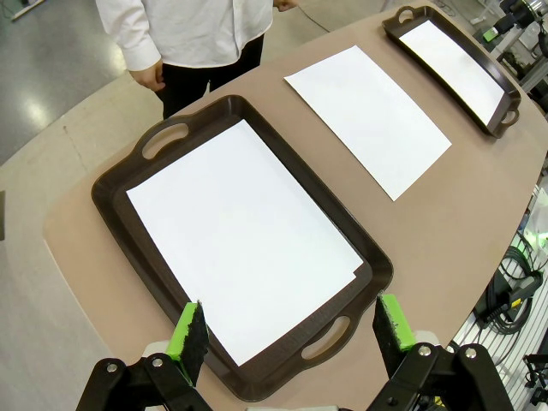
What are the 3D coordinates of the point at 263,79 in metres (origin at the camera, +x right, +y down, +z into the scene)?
(-0.027, -0.258, 0.525)

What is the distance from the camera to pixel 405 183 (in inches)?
19.97

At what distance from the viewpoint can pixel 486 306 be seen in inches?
23.61

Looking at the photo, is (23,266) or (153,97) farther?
(153,97)

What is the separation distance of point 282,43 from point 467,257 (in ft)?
5.53

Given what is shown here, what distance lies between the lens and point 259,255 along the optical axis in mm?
434

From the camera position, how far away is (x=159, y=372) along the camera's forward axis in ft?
0.28

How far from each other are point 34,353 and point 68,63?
1589 mm

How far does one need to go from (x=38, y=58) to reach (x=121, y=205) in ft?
6.28

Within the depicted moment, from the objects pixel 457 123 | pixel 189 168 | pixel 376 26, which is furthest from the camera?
pixel 376 26

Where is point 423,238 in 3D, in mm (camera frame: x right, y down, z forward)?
(247, 31, 484)

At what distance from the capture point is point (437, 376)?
85 millimetres

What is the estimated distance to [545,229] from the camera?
0.66 metres

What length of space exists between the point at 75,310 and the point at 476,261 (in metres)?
1.39

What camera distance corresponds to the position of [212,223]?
436 mm

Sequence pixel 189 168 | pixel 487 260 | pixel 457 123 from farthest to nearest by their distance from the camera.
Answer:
1. pixel 457 123
2. pixel 487 260
3. pixel 189 168

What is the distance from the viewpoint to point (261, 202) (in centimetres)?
45.6

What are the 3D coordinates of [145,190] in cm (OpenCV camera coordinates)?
(-20.0, -4.4, 43.3)

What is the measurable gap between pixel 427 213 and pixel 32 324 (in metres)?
1.53

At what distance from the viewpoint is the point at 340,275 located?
17.46 inches

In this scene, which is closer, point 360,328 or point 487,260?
point 360,328

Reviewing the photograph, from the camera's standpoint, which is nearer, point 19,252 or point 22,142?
point 19,252

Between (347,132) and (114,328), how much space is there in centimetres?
48.7
